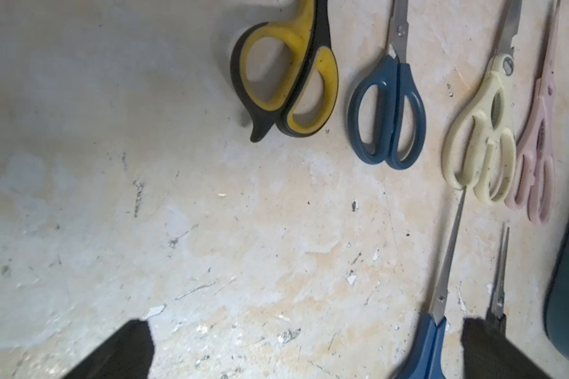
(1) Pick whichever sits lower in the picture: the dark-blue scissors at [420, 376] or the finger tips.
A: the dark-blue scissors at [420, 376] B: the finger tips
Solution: A
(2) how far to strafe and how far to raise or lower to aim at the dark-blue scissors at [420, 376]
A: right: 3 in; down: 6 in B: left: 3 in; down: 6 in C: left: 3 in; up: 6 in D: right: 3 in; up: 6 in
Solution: A
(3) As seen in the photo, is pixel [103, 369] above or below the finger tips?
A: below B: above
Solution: A
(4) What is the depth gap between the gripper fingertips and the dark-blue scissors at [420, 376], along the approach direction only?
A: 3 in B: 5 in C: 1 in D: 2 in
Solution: A
